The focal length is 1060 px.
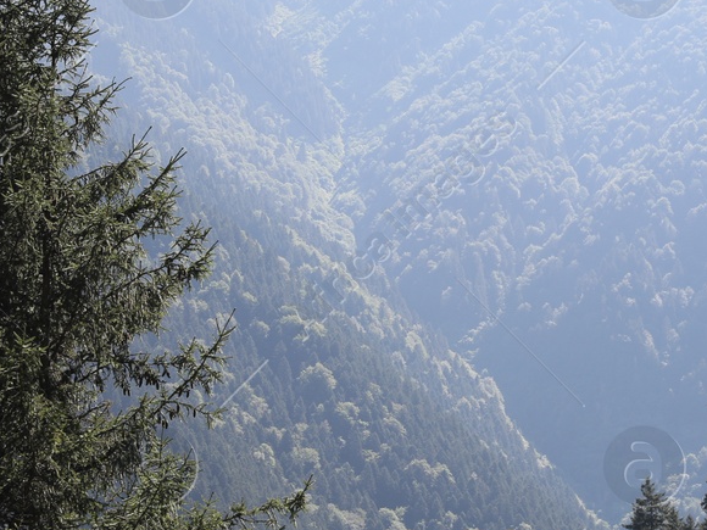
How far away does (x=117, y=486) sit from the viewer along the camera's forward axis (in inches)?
351

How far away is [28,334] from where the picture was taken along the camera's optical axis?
8.55 metres

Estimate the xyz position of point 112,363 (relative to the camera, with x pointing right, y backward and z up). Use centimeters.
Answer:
(-201, -906, -82)

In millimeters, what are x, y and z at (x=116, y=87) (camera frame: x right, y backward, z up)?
(-1852, -8395, 1407)

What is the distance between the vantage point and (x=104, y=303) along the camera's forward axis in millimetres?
8642

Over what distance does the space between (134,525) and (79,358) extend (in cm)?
167

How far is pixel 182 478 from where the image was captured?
27.3ft

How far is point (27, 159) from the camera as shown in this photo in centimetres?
842

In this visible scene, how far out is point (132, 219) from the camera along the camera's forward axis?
8.96 meters

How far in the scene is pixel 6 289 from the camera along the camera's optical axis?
8594mm

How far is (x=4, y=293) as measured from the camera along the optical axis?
863 cm

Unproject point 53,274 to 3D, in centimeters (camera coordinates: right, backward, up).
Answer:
(-237, -855, -7)

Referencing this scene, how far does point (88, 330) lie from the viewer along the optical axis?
8593 mm
